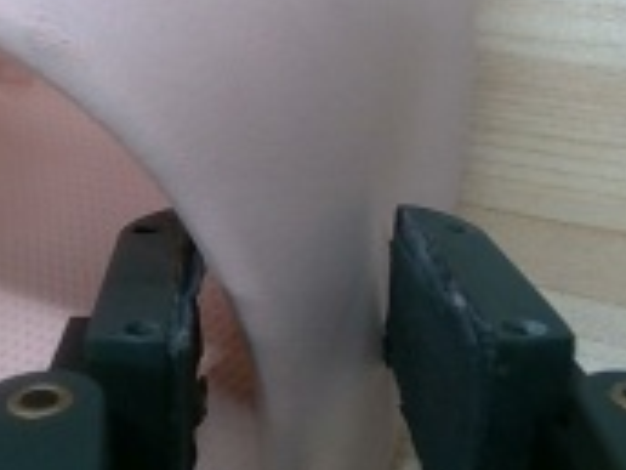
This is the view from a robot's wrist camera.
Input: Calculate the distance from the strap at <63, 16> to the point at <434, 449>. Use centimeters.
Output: 5.6 centimeters
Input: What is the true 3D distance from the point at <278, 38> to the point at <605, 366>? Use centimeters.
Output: 8.0 centimeters
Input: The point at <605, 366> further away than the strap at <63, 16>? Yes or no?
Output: yes
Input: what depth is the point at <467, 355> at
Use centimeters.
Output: 7.4 centimeters
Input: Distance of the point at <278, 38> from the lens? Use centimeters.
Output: 8.1 centimeters
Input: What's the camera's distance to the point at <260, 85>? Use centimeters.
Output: 7.7 centimeters
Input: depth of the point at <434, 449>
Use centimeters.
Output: 8.4 centimeters
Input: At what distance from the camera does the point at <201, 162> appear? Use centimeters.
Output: 6.9 centimeters
